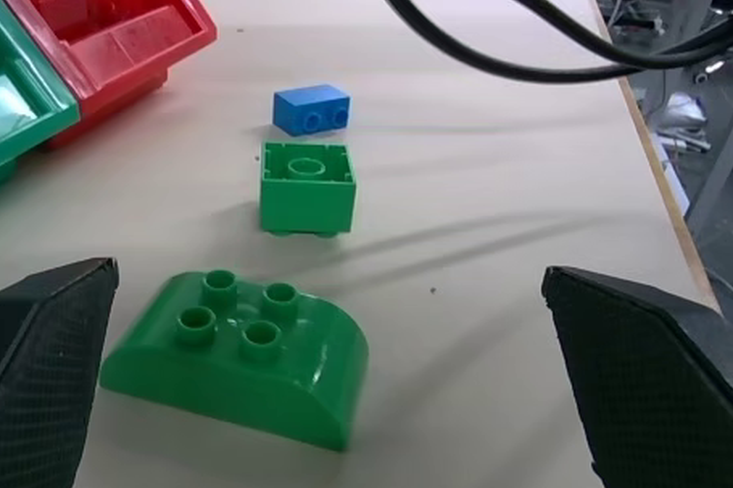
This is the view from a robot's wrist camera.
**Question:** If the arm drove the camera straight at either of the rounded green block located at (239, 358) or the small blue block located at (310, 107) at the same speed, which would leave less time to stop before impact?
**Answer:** The rounded green block.

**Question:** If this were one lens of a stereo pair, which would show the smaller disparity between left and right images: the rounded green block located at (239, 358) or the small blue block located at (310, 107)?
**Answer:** The small blue block.

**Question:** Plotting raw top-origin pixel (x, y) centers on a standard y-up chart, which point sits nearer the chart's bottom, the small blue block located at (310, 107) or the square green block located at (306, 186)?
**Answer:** The small blue block.

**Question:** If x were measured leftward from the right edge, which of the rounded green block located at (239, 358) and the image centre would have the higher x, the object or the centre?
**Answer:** The object.

